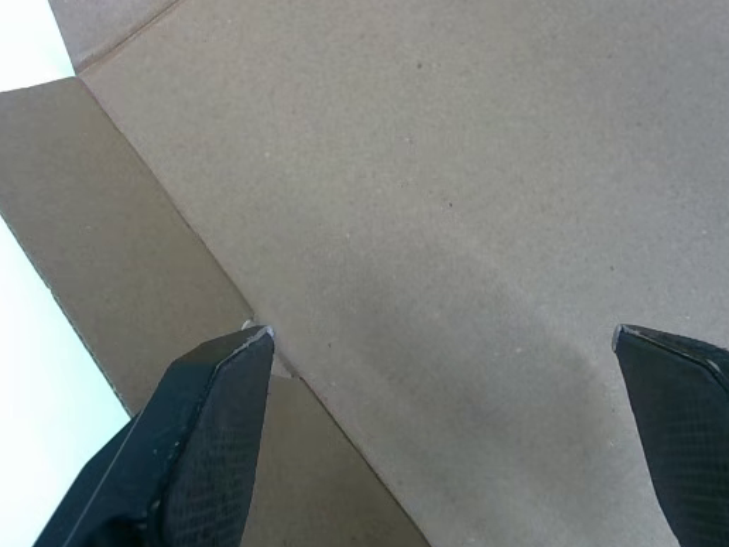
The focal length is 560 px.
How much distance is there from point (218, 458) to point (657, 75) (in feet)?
0.444

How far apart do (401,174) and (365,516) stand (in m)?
0.083

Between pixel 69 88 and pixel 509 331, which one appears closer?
pixel 509 331

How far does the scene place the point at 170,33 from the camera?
17.8 cm

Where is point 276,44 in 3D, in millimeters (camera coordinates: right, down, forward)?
(-26, -67, 167)

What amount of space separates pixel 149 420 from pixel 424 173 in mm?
98

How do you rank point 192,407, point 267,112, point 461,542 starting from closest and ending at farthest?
1. point 192,407
2. point 461,542
3. point 267,112

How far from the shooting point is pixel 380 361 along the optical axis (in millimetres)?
132

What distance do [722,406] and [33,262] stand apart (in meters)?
0.132

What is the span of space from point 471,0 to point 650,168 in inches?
2.69

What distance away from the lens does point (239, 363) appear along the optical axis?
8.2cm

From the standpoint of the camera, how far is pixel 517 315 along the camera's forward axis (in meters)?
0.127

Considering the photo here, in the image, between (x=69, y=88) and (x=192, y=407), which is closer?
(x=192, y=407)

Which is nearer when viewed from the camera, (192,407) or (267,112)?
(192,407)

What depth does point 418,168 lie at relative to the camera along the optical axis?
0.477 feet

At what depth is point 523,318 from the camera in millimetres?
127

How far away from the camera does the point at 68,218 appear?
0.462 feet

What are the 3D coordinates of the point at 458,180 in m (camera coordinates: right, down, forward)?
(0.024, -0.024, 0.142)

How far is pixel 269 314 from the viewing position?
0.466 feet

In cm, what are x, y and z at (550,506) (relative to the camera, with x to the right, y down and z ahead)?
(4.0, 5.0, 11.5)

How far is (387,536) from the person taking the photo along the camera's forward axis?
116 millimetres

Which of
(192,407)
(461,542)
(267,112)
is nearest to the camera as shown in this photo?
(192,407)

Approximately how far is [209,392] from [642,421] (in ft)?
0.220
